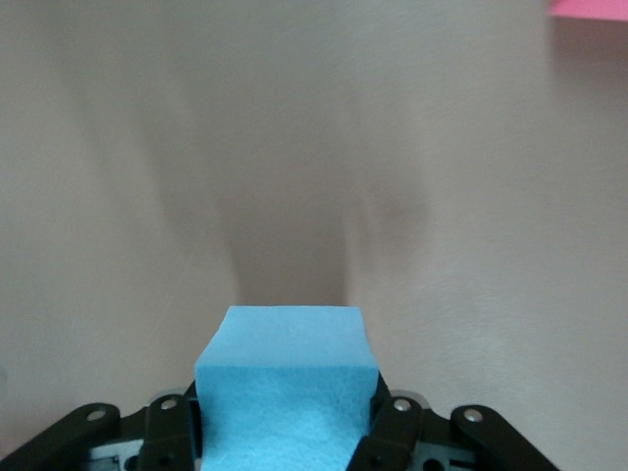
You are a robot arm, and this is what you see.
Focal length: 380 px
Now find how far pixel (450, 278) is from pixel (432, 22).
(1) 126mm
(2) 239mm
1
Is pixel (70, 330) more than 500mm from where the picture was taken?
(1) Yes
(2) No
2
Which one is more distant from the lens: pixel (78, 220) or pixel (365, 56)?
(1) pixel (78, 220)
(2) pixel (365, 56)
1
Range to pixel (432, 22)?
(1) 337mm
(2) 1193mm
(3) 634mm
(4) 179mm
4
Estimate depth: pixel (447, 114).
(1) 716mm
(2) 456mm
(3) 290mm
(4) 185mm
4
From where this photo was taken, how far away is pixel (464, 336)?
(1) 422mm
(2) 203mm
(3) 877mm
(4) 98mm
2
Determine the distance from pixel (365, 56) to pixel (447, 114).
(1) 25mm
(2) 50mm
2
